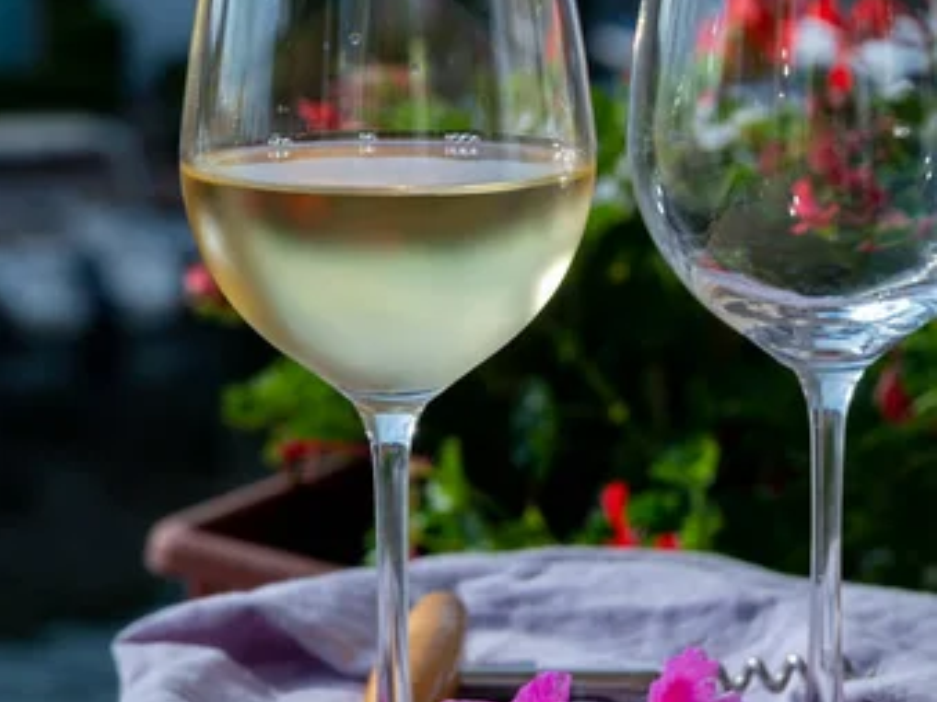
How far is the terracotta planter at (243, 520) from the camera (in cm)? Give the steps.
Edges: (144, 558), (371, 507)
Real size ≈ 6.7 cm
Apparent size = √((371 - 144)² + (558 - 507)²) = 233 px
Focal length ≈ 4890 px
Distance from the camera = focal length · real size / apparent size = 4890 · 6.7 / 233 = 140.6 cm
